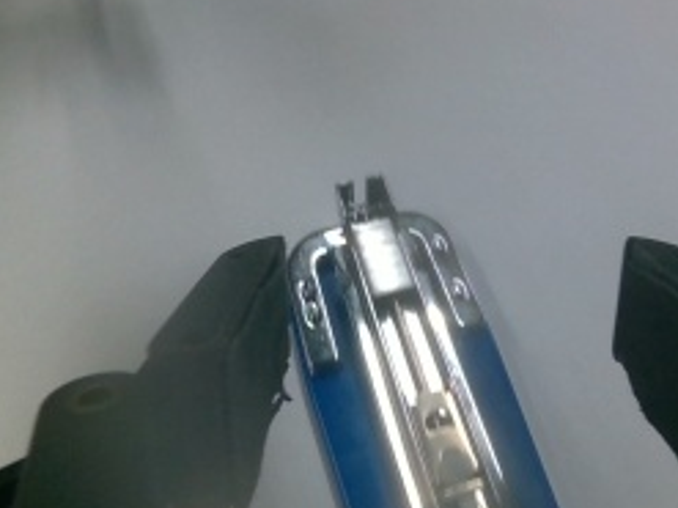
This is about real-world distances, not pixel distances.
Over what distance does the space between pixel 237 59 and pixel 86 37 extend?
77mm

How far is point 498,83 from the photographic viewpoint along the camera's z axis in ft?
0.844

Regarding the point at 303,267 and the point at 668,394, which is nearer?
the point at 668,394

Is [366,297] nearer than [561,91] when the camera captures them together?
Yes

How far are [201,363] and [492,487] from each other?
0.088 m

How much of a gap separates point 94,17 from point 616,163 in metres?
0.255

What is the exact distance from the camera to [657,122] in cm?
23.6

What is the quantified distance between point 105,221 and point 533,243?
0.154 meters

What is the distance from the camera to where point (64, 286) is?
20.9 centimetres

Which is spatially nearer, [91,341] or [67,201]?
[91,341]

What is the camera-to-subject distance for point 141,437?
63 mm

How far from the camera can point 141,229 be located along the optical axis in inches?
8.73

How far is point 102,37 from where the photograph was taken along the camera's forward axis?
29.4 cm

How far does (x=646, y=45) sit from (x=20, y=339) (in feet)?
0.933

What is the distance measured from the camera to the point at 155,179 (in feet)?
0.774

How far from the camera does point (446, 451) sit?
5.39 inches

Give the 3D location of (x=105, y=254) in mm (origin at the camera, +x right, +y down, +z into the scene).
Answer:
(-80, 0, 216)

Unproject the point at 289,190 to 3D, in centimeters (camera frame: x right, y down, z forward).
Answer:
(-1.8, -2.4, 22.8)

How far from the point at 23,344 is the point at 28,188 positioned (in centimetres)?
6.9

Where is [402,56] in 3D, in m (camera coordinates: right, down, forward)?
(0.030, -0.091, 0.272)

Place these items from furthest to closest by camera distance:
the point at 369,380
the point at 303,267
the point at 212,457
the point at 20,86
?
1. the point at 20,86
2. the point at 303,267
3. the point at 369,380
4. the point at 212,457

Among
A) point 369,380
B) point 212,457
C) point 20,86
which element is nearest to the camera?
point 212,457

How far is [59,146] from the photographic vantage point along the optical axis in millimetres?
250
